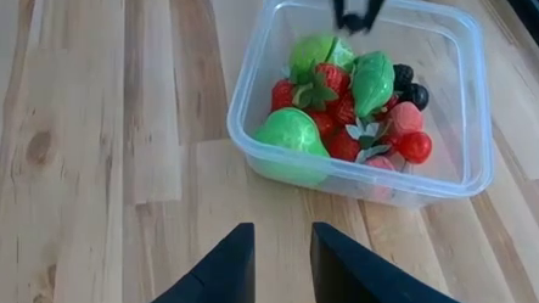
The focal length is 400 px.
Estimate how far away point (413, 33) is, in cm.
38.8
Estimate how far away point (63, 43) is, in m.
0.350
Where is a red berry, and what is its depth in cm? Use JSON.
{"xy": [415, 144], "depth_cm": 30.6}
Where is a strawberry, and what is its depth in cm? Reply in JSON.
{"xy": [325, 123], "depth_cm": 30.4}
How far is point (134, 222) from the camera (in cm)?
28.0
